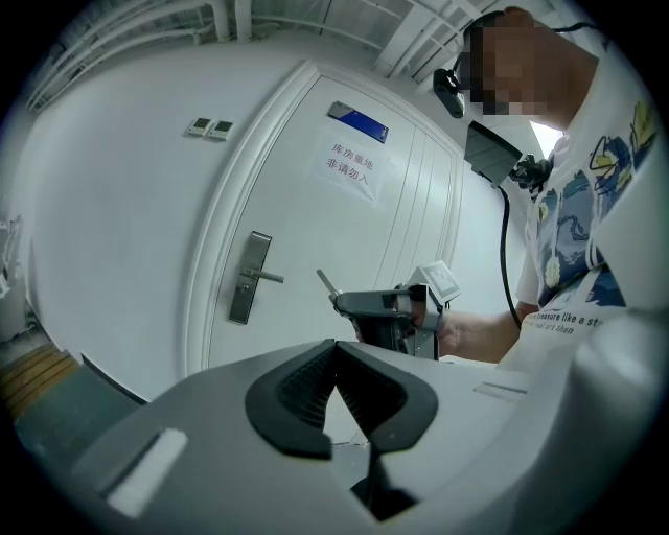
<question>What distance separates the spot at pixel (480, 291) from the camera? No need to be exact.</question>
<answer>The distance from the camera to the spot at pixel (480, 291) is 839 millimetres.</answer>
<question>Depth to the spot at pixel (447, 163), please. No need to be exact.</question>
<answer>Seen from the camera, the spot at pixel (447, 163) lies at a depth of 715 millimetres.</answer>
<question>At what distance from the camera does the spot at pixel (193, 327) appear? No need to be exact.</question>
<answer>The spot at pixel (193, 327) has a depth from the camera of 434 millimetres.</answer>
